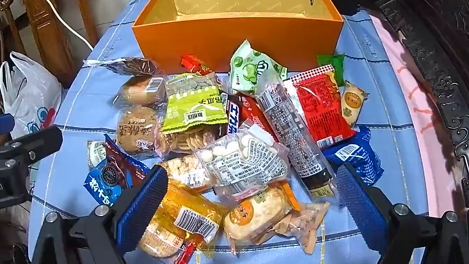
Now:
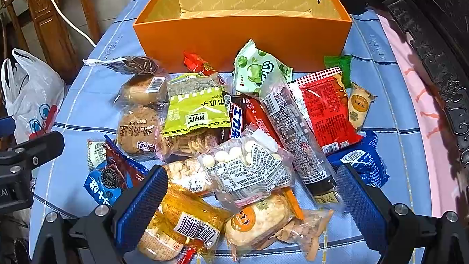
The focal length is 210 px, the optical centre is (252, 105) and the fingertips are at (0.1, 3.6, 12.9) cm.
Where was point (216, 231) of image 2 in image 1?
[215, 225]
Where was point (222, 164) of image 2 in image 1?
[220, 158]
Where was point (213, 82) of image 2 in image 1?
[210, 81]
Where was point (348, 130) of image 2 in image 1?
[341, 125]
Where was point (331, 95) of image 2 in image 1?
[324, 91]
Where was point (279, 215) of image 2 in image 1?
[276, 207]
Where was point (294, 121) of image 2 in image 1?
[289, 117]
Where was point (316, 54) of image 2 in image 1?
[309, 53]
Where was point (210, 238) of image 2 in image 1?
[209, 232]
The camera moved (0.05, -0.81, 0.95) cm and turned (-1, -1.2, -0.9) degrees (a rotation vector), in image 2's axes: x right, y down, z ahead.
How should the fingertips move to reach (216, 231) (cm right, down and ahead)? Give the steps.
In image 1: (215, 225)
Lens distortion: too large to triangulate
Depth: about 19.2 cm
Right of the camera: about -3.9 cm
Down from the camera: about 13.4 cm
Offset = (right, down, depth) - fingertips = (-3.9, 13.4, 19.2) - (0.1, 3.6, 12.9) = (-4.0, 9.8, 6.3) cm
Would closing now pinch that exact spot? no
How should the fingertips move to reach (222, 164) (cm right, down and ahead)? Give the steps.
In image 1: (220, 158)
Lens distortion: small
Corrected for the turn = (220, 158) rotated by (1, 1.2, 0.9) degrees = (224, 153)
Disparity in y = 153 - 164 = -11 px
Pixels from centre = 153 - 105 = 48 px
Depth = (focal length * move down - pixels from centre * move ahead) / disparity = (210 * (-0.81) - 48 * 0.95) / (-11) = (-170.1 - 45.6) / (-11) = -215.7 / (-11) = 19.6 cm
Right of the camera: about -2.9 cm
Down from the camera: about 5.7 cm
Offset = (right, down, depth) - fingertips = (-2.9, 5.7, 19.6) - (0.1, 3.6, 12.9) = (-3.0, 2.1, 6.7) cm
Would closing now pinch that exact spot? no
